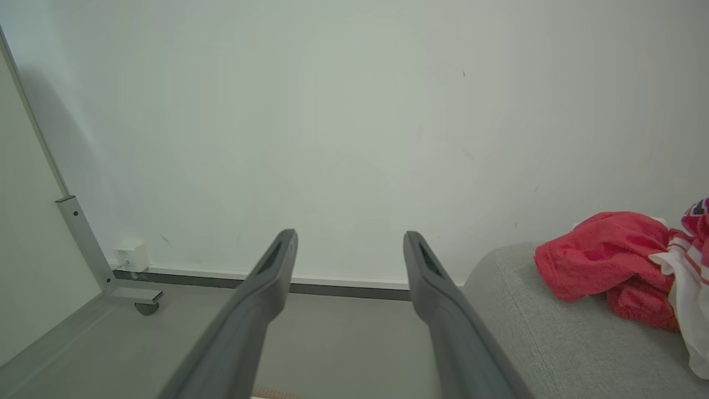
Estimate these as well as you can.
Which is at less depth: the point at x=527, y=350 or the point at x=401, y=350?
Closer: the point at x=527, y=350
Tell me how far it is between the seat at x=532, y=327 and the point at x=610, y=94. (Unit: mm)
Estimated: 503 millimetres.
From this vantage point, how far off is the seat at x=532, y=327? (Unit: mm)
The depth is 296 millimetres.
Which one is closer to the lens, the point at x=610, y=94 or the point at x=247, y=198, in this image?
The nearer one is the point at x=610, y=94.
Quick one: depth of the point at x=370, y=47? (Unit: mm)
Close to 540 millimetres.
Give me the depth of the point at x=371, y=113. (Unit: mm)
The point at x=371, y=113 sits about 594 millimetres away.
